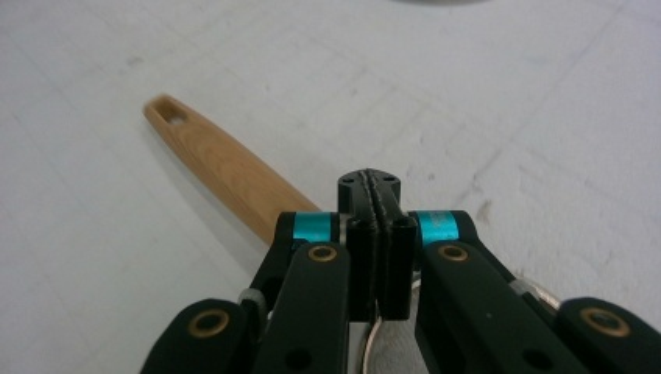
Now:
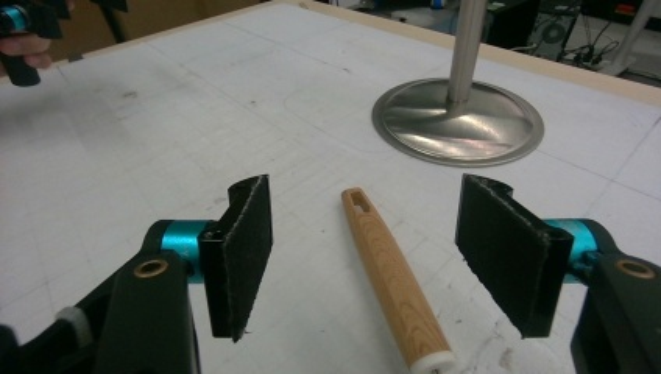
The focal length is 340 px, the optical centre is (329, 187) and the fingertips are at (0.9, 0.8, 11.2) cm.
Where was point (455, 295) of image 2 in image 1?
[428, 148]
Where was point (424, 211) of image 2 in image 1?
[393, 57]
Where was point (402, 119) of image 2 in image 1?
out of view
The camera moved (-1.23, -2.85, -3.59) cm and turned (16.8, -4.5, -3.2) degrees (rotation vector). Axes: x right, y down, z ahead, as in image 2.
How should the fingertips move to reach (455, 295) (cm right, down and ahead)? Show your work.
Match in image 1: (428, 148)
Lens distortion: small
Without the rotation = (428, 148) rotated by (-16.8, 4.5, 3.2) degrees = (459, 255)
Disparity in y = 255 − 295 = -40 px
Pixels from centre = 255 − 187 = 68 px
Depth = (focal length × move down − pixels from centre × move ahead) / disparity = (340 × (-2.85) − 68 × (-3.59)) / (-40) = (-969 − (-244.12)) / (-40) = -724.88 / (-40) = 18.1 cm
Right of the camera = (x − centre x) × depth / focal length = (455 − 329) × 18.1 / 340 = 6.7 cm
Down from the camera = (y − centre y) × depth / focal length = (295 − 187) × 18.1 / 340 = 5.7 cm
Offset = (right, down, depth) − fingertips = (6.7, 5.7, 18.1) − (0.9, 0.8, 11.2) = (5.8, 4.9, 6.9) cm
Would the fingertips close on that exact spot? no
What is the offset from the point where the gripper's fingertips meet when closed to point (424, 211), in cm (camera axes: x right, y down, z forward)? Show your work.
Match in image 1: (393, 57)
Lens distortion: small
Without the rotation = (393, 57) rotated by (-16.8, 4.5, 3.2) degrees = (420, 165)
Disparity in y = 165 − 211 = -46 px
Pixels from centre = 165 − 187 = -22 px
Depth = (focal length × move down − pixels from centre × move ahead) / disparity = (340 × (-2.85) − (-22) × (-3.59)) / (-46) = (-969 − 78.98) / (-46) = -1047.98 / (-46) = 22.8 cm
Right of the camera = (x − centre x) × depth / focal length = (424 − 329) × 22.8 / 340 = 6.4 cm
Down from the camera = (y − centre y) × depth / focal length = (211 − 187) × 22.8 / 340 = 1.6 cm
Offset = (right, down, depth) − fingertips = (6.4, 1.6, 22.8) − (0.9, 0.8, 11.2) = (5.5, 0.8, 11.6) cm
Would the fingertips close on that exact spot? no
